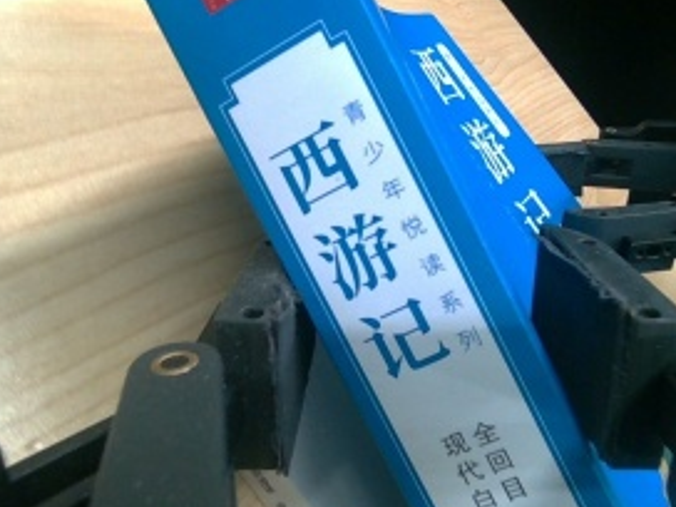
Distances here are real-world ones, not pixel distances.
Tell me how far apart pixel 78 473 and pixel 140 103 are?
0.438 feet

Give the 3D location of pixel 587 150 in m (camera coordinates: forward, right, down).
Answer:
(0.229, 0.110, -0.045)

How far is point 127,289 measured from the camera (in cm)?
14.1

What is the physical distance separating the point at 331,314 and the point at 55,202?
3.70 inches

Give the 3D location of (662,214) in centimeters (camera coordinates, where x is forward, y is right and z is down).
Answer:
(16.9, 10.6, -1.3)

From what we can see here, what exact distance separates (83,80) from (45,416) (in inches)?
3.87

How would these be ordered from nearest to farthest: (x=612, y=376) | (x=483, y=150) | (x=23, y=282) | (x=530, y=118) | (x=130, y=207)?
(x=612, y=376) < (x=23, y=282) < (x=130, y=207) < (x=483, y=150) < (x=530, y=118)

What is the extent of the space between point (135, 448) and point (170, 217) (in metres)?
0.11

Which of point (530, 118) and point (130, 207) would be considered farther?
point (530, 118)

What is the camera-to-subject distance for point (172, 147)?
0.561 ft

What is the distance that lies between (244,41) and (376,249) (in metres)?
0.04

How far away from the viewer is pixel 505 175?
185 millimetres

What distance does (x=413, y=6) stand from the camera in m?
0.34

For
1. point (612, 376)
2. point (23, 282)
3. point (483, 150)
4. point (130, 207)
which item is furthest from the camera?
point (483, 150)

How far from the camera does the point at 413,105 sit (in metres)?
0.07

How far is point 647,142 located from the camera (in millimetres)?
227

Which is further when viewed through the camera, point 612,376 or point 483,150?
point 483,150

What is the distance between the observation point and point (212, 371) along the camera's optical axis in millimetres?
66

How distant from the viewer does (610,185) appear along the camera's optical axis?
23.1 centimetres

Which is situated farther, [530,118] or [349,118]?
[530,118]

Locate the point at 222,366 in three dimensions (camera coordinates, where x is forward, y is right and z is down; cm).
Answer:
(6.8, -1.4, 1.4)

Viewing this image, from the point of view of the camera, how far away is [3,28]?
6.12 inches

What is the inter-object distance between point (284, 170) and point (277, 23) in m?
0.02
